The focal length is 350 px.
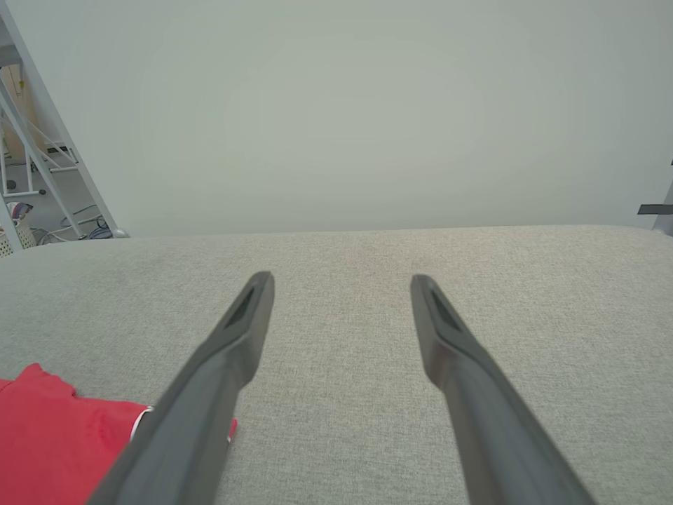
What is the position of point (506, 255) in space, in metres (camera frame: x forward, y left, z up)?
(0.407, -0.200, -0.004)

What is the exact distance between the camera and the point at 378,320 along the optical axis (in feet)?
1.082

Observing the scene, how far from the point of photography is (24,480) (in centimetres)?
20.8

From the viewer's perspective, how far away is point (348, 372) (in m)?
0.285

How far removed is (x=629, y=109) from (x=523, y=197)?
7.89 inches

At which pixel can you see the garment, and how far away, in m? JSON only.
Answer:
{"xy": [22, 442], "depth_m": 0.226}

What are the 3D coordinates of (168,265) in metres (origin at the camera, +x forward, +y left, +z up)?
(0.458, 0.226, -0.017)

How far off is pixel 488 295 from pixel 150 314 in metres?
0.357

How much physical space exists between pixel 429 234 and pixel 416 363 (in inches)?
8.95

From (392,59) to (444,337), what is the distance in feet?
1.877

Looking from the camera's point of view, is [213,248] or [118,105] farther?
[118,105]

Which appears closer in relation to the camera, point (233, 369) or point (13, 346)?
point (233, 369)

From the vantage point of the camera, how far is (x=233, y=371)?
0.076m

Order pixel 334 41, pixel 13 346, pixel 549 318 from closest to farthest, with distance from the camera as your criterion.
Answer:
pixel 549 318
pixel 13 346
pixel 334 41

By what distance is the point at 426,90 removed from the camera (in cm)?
56.4

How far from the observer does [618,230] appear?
45.2cm

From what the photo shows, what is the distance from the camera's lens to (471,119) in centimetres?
57.9

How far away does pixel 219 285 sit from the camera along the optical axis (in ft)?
1.328
